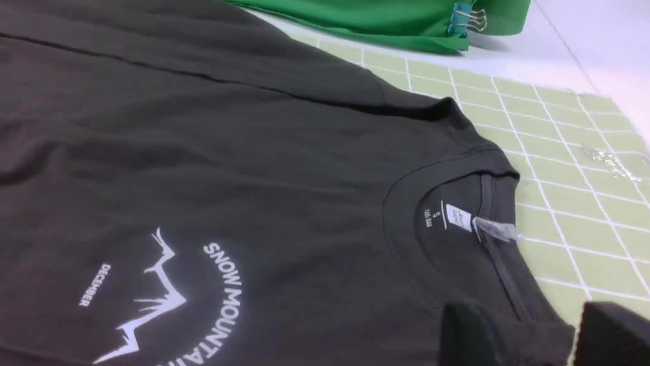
Along the camera's viewing axis, the point at <374, 44> is 0.630 m out.
Along the camera's viewing axis, the point at <214, 4> is 0.549 m out.
Along the camera's viewing axis, the point at <632, 261> is 0.394 m out.
Along the camera's viewing axis, the point at <101, 165> is 0.354 m out.
Along the camera's viewing axis, the point at <47, 20> is 0.501 m out.
Along the camera's viewing axis, the point at <345, 293> is 0.315 m out.
The camera is separated from the point at <189, 256> by 0.313 m.
